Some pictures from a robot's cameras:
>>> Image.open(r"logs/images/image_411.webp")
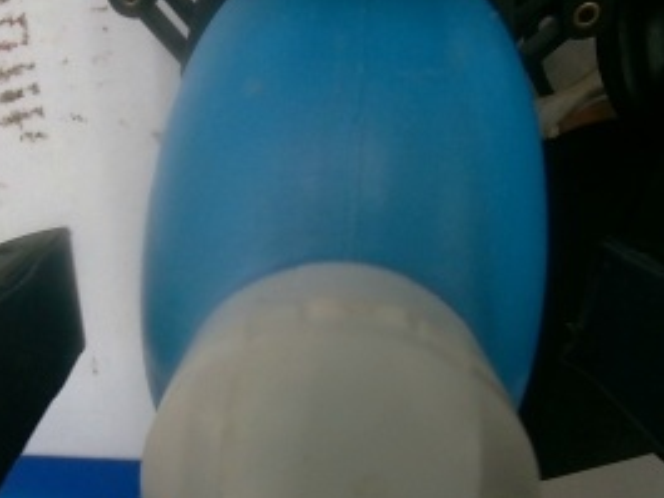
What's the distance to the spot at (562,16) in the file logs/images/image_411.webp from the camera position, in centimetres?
around 9.8 cm

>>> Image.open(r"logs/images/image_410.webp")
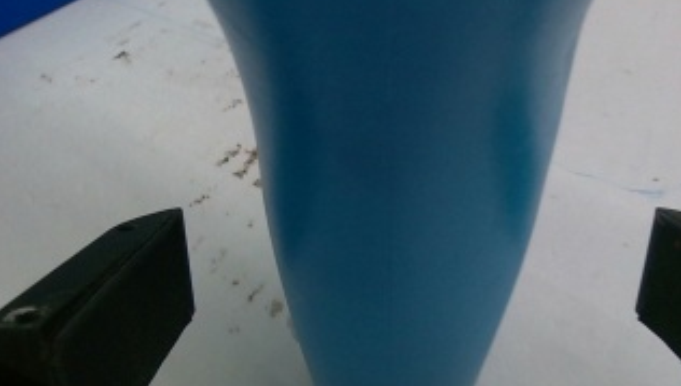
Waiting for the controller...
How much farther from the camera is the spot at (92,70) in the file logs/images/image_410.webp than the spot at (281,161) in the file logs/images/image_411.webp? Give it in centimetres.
20.0 cm

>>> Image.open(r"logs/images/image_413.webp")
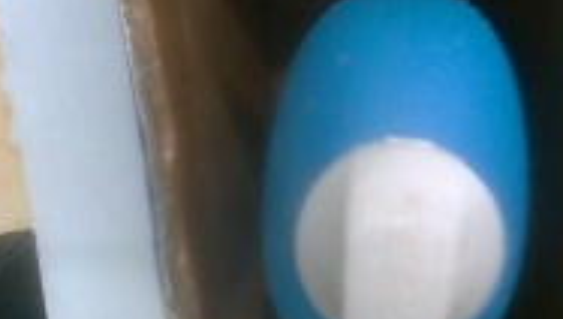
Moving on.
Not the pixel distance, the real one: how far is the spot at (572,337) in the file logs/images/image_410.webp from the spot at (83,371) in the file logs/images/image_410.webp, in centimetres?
around 14.2 cm

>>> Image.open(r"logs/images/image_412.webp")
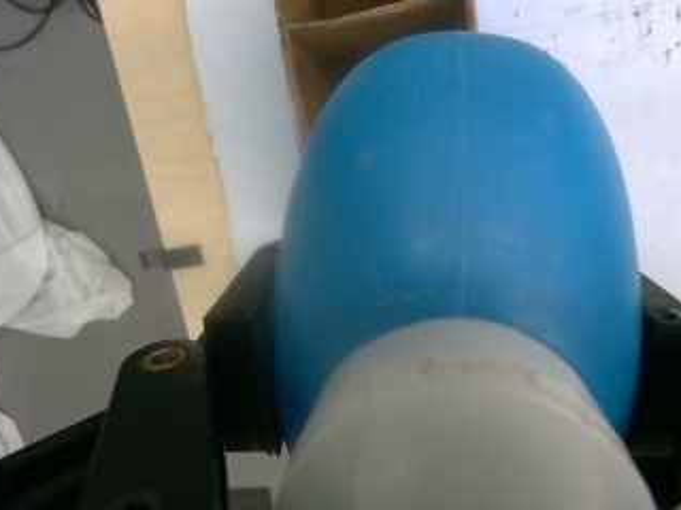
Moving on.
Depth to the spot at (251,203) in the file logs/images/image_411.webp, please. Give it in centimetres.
around 7.4 cm

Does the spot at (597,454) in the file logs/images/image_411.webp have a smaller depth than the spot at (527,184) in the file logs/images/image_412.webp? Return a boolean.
false

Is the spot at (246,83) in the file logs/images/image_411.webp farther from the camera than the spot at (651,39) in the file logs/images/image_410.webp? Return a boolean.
false

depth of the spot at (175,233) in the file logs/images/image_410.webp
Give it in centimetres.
around 8.9 cm

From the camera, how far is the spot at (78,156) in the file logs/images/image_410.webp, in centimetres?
around 22.8 cm

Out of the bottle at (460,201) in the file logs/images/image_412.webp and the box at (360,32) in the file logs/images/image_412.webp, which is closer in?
the bottle

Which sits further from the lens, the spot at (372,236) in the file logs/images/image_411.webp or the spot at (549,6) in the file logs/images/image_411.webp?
the spot at (549,6) in the file logs/images/image_411.webp

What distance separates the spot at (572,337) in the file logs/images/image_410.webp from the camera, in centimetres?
around 14.9 cm

